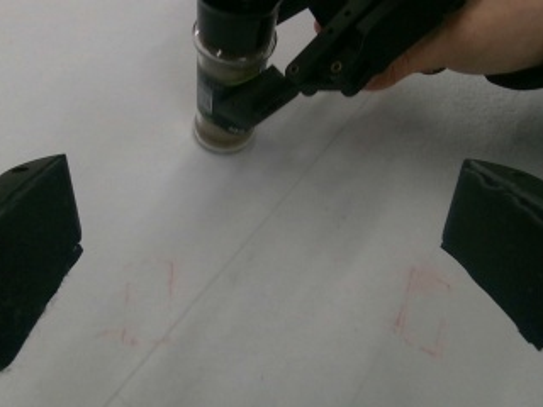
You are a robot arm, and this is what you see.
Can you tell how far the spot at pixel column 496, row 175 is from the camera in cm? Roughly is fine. 8
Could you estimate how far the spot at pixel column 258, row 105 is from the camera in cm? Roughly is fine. 19
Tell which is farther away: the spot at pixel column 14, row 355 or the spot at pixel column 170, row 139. spot at pixel column 170, row 139
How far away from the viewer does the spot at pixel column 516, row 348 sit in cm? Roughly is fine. 21
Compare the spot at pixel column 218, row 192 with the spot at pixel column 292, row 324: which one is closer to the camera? spot at pixel column 292, row 324
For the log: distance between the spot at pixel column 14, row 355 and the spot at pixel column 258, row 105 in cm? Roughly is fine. 16
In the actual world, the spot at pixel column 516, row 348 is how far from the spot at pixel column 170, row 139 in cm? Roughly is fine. 23
